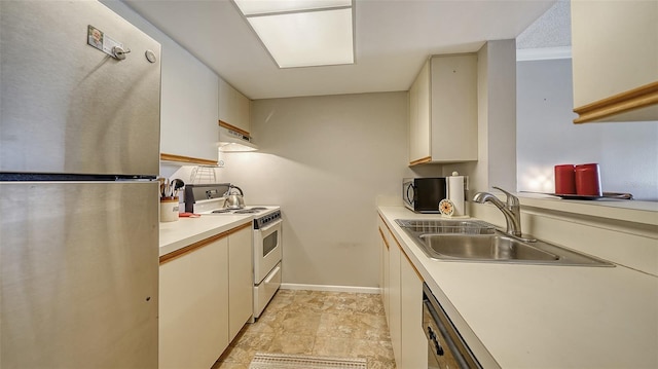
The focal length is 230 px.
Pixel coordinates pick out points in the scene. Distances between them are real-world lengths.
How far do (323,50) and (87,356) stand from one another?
1.92 metres

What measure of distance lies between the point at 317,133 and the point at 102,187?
2122 millimetres

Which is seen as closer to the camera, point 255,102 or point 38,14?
point 38,14

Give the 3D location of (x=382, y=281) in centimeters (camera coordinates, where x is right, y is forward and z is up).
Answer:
(50, 215, -90)

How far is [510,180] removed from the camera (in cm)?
158

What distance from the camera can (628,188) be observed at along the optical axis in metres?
2.03

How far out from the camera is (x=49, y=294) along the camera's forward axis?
54 cm

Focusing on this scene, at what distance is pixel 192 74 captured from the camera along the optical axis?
171 centimetres

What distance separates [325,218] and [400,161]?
3.42 ft

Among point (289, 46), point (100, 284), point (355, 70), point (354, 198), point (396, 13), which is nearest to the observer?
point (100, 284)

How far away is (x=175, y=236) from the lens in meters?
1.15

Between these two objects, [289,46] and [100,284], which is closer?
[100,284]

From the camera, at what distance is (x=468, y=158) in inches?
69.3

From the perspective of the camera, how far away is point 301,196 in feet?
8.71

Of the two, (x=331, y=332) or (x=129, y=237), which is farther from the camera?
(x=331, y=332)

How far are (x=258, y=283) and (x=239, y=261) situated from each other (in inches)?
15.2

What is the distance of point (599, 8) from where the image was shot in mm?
625

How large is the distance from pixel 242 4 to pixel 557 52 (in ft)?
8.80

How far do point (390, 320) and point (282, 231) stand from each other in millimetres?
1448

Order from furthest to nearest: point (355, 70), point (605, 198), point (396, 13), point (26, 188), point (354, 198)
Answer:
point (354, 198), point (355, 70), point (396, 13), point (605, 198), point (26, 188)

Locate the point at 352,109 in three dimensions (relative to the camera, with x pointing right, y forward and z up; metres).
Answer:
(0.26, 2.59, 0.84)

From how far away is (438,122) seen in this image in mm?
1798

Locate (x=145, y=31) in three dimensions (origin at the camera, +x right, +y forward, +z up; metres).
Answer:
(-1.06, 1.33, 0.88)
